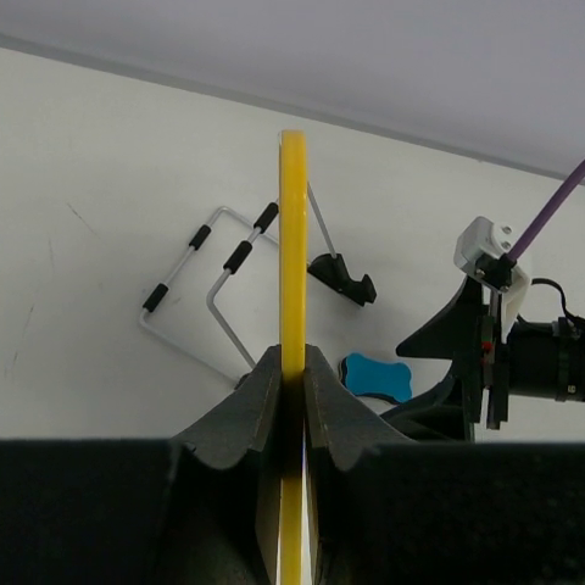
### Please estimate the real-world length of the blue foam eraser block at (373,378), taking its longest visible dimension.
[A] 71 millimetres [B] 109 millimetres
A

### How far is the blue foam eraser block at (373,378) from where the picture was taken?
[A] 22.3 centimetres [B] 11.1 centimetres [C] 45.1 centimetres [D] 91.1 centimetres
C

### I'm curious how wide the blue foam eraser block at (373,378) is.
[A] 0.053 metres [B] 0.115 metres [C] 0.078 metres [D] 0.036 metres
D

